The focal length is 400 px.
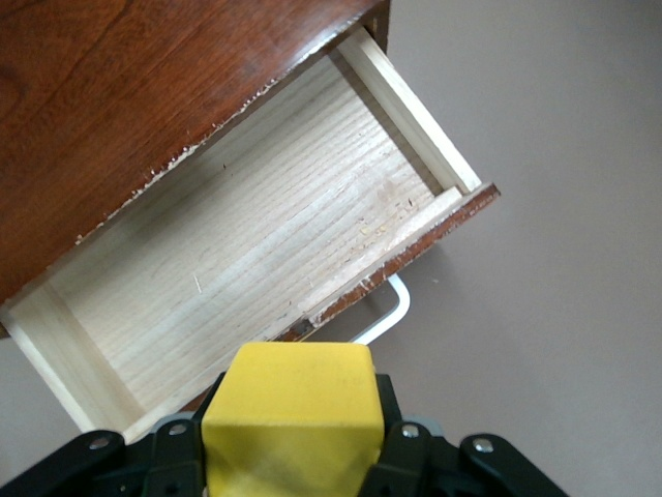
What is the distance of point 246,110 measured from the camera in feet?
0.771

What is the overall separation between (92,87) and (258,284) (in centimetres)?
17.1

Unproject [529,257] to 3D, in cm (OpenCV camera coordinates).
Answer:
(20.7, 0.8, 42.1)

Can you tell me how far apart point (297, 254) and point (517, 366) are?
0.274 m

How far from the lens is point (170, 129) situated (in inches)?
9.21

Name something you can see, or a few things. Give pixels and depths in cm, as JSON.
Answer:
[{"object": "small bright yellow cube", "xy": [289, 418], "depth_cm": 10.8}]

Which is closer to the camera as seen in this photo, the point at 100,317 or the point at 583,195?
the point at 100,317

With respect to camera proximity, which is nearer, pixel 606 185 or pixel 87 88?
pixel 87 88

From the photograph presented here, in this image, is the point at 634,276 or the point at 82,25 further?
the point at 634,276

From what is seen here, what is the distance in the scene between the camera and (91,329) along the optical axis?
0.332 m

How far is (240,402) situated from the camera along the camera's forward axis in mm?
115

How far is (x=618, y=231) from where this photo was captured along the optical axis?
1.360 feet

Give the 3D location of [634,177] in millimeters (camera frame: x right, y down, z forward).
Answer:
(314, -76, 414)

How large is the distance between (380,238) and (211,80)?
14.8cm

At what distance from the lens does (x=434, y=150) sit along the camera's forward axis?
267 mm

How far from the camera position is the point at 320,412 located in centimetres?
11.1

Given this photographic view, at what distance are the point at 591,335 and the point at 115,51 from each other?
1.593ft

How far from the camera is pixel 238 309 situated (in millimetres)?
321
